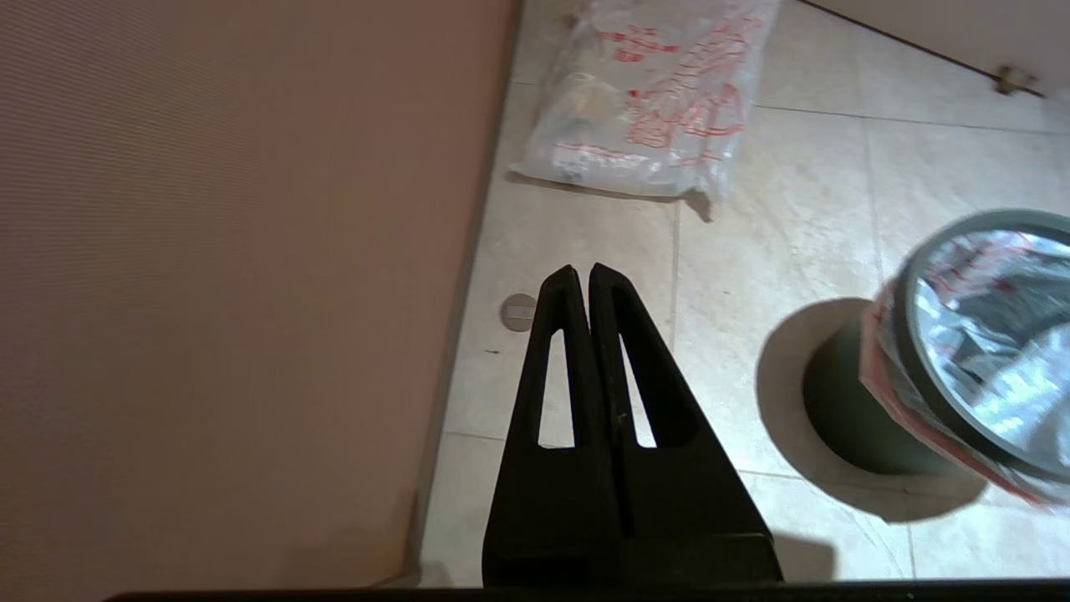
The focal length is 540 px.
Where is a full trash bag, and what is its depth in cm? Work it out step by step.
Position in the image: (649, 101)
Edge pixels: (553, 61), (747, 114)
Size in pixels = sqrt((747 - 553)^2 + (114 - 61)^2) = 201 px
Actual size: about 32.3 cm
Depth = focal length * actual size / size in pixels = 540 * 32.3 / 201 = 86.8 cm
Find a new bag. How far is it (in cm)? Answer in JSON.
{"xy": [986, 334], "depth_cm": 60.1}
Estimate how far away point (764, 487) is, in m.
0.689
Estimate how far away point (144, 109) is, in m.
0.239
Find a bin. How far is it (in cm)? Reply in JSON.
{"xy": [844, 401], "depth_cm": 62.9}
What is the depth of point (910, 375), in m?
0.473
